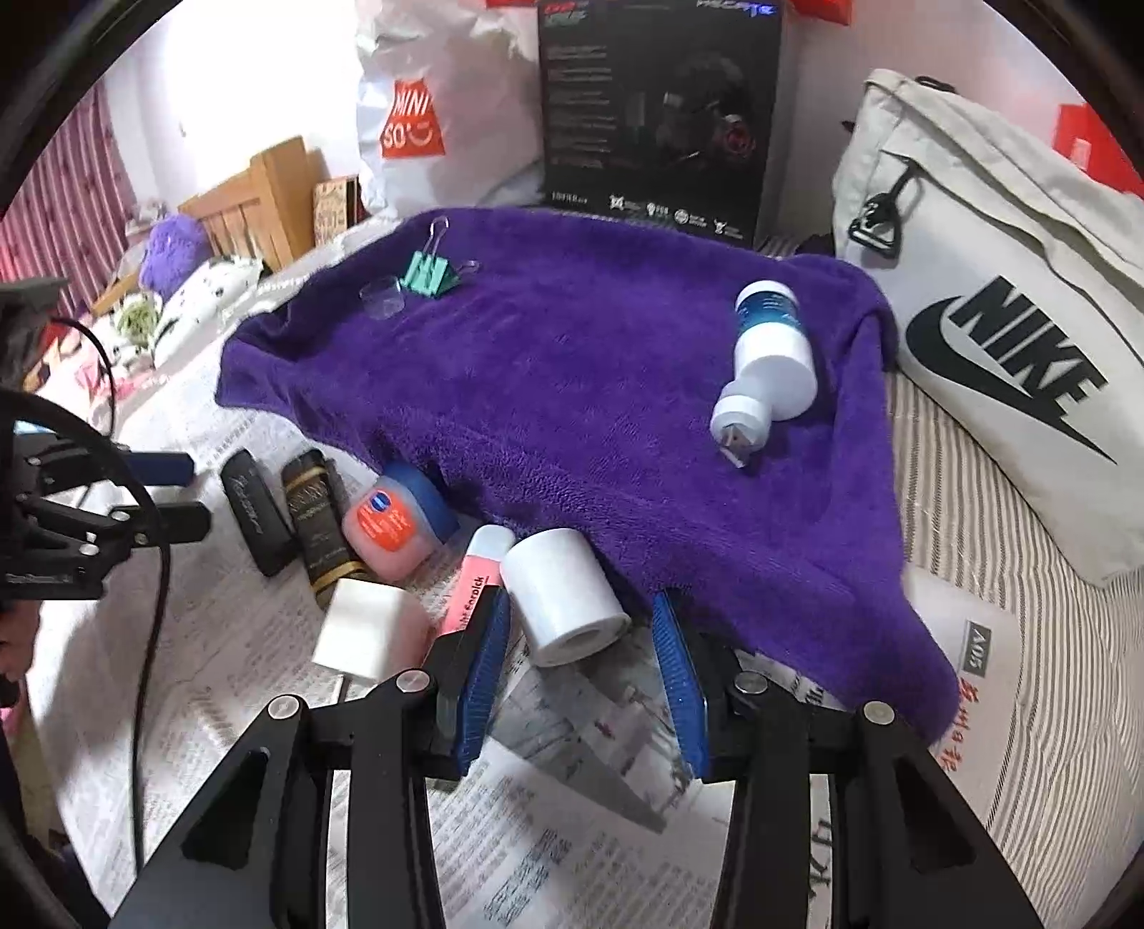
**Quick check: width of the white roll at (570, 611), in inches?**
1.0 inches.

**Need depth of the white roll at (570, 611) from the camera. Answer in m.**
0.106 meters.

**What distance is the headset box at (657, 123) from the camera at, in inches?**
10.3 inches.

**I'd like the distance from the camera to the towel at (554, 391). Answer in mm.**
194 millimeters.

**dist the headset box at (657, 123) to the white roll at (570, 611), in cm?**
36.4 centimeters.

